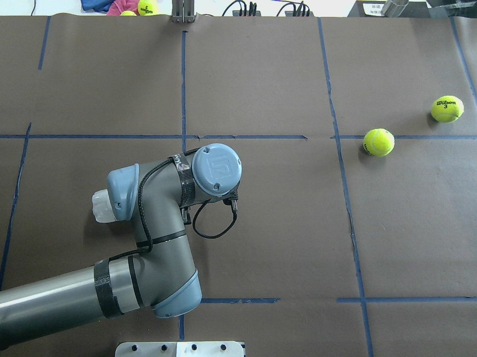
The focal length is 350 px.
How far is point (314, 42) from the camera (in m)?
1.007
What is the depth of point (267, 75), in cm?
97.3
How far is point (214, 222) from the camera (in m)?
0.819
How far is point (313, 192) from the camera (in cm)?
85.0
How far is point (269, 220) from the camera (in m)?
0.821
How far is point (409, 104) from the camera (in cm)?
93.8
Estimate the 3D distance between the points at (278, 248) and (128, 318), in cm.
36.7
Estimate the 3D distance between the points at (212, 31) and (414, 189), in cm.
69.0
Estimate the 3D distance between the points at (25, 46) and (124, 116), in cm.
37.1
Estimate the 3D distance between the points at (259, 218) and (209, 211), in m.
0.120
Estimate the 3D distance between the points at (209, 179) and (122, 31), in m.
0.721
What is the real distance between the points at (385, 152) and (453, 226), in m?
0.229
